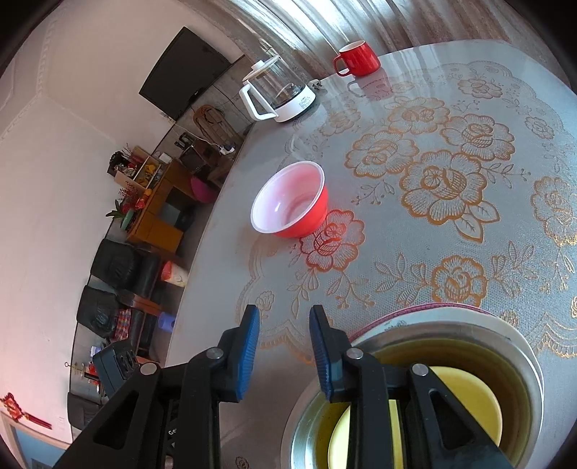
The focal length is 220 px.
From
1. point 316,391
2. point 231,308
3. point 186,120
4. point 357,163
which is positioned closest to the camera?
point 316,391

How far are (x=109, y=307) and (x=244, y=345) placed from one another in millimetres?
2899

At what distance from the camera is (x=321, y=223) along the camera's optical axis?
285mm

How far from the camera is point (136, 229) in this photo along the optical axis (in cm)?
215.5

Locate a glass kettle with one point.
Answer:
[277,94]

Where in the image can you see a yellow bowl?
[468, 403]

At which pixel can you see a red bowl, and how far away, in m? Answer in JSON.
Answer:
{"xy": [288, 201], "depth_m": 0.325}

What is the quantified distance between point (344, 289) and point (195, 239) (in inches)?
102.78

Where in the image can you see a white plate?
[450,308]

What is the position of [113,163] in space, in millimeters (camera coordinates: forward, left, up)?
(2167, 2290, 1182)

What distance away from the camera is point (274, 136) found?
0.522 m

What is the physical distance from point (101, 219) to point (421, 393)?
3219 mm

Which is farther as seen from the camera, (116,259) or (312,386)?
(116,259)

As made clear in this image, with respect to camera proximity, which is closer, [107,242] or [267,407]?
[267,407]

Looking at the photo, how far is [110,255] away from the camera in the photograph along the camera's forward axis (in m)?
2.107

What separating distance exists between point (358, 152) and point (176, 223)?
311.1 centimetres

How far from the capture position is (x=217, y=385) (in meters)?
0.067

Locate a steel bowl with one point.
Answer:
(504,346)

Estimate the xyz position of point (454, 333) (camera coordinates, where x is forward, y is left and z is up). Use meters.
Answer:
(0.090, -0.095, -0.046)

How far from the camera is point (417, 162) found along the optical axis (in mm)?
228

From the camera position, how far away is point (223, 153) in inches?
82.27

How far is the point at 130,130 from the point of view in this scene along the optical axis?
6.746 feet

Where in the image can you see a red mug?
[356, 58]
